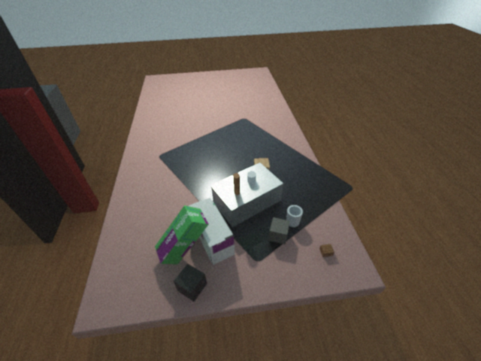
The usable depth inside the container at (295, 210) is 3.6cm.
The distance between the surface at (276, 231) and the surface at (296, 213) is 8.0cm.
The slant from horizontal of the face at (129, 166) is 0°.
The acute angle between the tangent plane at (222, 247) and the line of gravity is 0°.
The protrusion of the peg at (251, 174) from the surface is 2.0cm.
